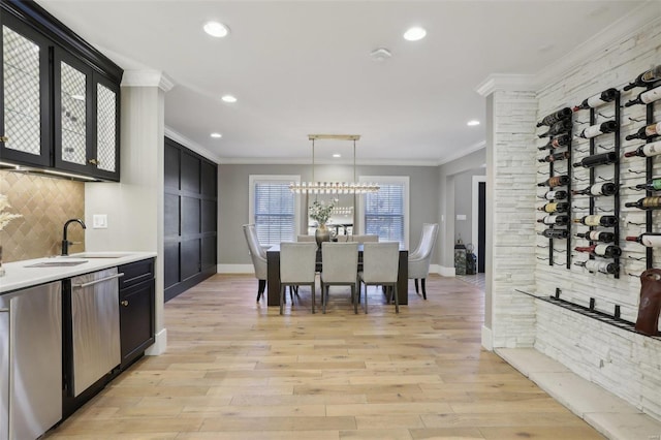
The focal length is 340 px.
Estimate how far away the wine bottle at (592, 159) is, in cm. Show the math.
Edges: (573, 164), (617, 156)
Physical size ≈ 30.4 cm
Size in the image = √((617 - 573)² + (164 - 156)²) = 45 px
Distance = focal length · physical size / size in the image = 340 · 30.4 / 45 = 229.7 cm
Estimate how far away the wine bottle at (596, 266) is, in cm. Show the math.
Edges: (574, 264), (618, 268)
Physical size ≈ 29.9 cm
Size in the image = √((618 - 574)² + (268 - 264)²) = 44 px
Distance = focal length · physical size / size in the image = 340 · 29.9 / 44 = 231.0 cm
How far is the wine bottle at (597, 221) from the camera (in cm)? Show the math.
Edges: (573, 220), (616, 221)
Physical size ≈ 28.9 cm
Size in the image = √((616 - 573)² + (221 - 220)²) = 43 px
Distance = focal length · physical size / size in the image = 340 · 28.9 / 43 = 228.5 cm
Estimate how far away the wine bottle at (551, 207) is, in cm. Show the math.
Edges: (537, 208), (568, 207)
Physical size ≈ 24.9 cm
Size in the image = √((568 - 537)² + (208 - 207)²) = 31 px
Distance = focal length · physical size / size in the image = 340 · 24.9 / 31 = 273.1 cm
